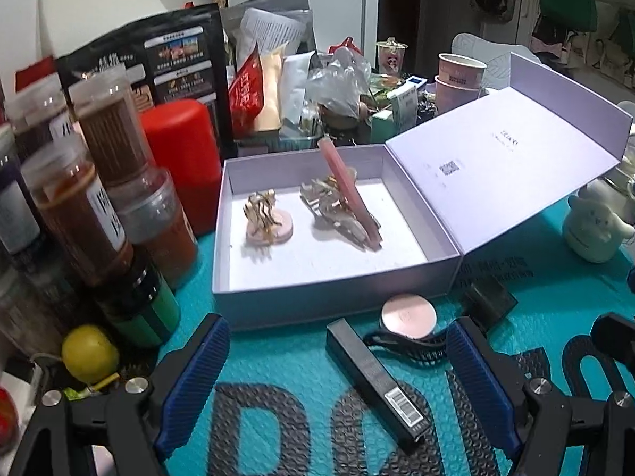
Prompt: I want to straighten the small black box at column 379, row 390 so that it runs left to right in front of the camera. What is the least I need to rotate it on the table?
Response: about 59°

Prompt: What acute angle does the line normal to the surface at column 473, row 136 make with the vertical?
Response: about 25°

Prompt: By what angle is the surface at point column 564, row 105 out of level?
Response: about 80°

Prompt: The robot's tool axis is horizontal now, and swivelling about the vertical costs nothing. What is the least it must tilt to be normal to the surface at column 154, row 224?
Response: about 8°

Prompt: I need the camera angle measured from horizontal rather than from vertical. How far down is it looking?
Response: about 42°

